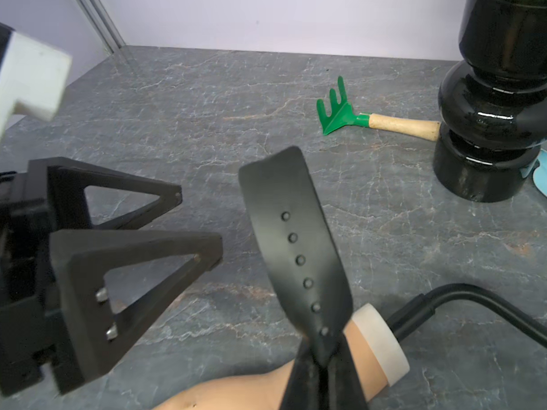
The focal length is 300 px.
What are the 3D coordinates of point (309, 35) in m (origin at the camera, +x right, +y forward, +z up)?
(0.067, 0.523, 0.287)

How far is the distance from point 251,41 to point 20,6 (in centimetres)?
40.0

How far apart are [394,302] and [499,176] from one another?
0.15m

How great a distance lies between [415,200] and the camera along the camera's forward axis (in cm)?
30.4

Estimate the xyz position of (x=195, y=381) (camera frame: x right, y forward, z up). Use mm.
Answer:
(-59, 262, -131)

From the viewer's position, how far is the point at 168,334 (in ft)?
0.96

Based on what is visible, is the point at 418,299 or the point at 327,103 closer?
the point at 418,299

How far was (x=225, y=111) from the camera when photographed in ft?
1.60

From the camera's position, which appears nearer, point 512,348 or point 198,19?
point 512,348

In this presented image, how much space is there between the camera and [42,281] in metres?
0.15

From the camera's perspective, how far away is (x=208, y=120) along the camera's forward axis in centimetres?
48.5

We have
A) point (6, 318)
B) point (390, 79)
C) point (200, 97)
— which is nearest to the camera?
point (6, 318)

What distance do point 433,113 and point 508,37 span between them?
0.21m

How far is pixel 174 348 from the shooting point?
285mm

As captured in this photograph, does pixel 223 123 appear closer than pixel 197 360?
No

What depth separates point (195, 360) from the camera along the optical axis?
273 mm

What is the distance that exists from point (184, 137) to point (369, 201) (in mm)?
297

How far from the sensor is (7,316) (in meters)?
0.14

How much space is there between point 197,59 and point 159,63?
0.284 ft

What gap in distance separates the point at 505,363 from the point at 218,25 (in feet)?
2.17

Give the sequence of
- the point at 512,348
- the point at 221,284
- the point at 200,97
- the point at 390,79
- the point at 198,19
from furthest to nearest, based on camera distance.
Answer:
1. the point at 198,19
2. the point at 200,97
3. the point at 390,79
4. the point at 221,284
5. the point at 512,348

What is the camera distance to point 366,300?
25.9cm

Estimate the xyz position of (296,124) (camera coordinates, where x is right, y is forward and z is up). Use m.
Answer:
(0.036, 0.427, 0.109)
